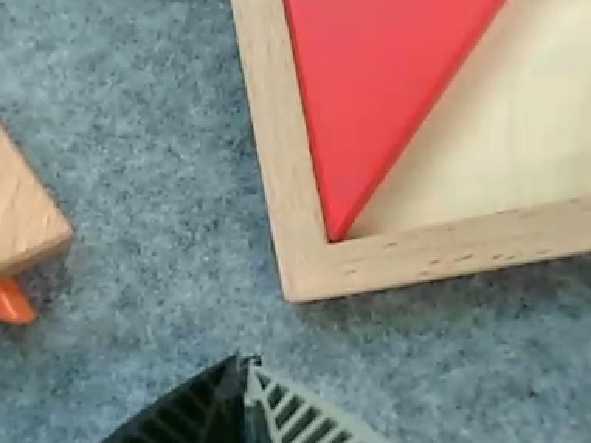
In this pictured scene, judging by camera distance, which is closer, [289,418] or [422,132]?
[289,418]

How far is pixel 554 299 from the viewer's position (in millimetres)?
128

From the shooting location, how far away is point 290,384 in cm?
11.6

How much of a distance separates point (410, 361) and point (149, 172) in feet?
0.206

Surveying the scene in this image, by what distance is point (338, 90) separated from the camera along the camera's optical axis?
0.420ft

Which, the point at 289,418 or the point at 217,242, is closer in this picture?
the point at 289,418

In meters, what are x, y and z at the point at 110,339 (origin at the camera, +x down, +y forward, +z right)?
(0.023, 0.137, -0.037)

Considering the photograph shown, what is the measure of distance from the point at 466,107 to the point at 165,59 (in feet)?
0.196

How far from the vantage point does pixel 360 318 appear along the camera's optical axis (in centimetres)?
13.2

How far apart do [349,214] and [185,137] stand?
0.126 feet

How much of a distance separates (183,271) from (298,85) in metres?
0.042

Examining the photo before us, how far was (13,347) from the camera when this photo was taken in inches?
5.47

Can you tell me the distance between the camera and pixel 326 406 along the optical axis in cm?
10.9

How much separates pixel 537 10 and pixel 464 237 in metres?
0.046

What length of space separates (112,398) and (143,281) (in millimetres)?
24

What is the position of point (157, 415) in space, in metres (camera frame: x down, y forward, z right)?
(0.031, 0.110, -0.022)

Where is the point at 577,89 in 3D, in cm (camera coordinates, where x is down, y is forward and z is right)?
(-2.4, 13.1, 5.1)

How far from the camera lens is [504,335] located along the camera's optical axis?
12.8 centimetres

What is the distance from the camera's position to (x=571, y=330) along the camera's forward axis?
0.417 feet

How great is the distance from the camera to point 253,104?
13.0 cm

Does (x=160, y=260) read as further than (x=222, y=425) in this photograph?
Yes
